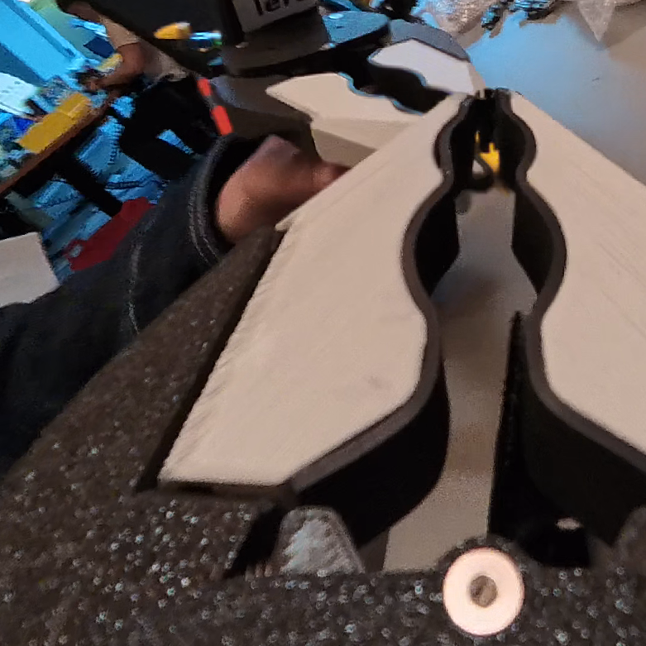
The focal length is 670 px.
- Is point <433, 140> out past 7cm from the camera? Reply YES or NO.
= YES
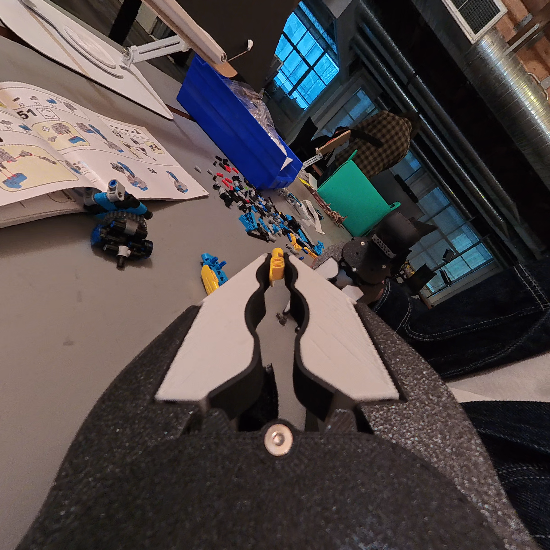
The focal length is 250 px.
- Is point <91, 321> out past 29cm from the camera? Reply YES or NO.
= NO
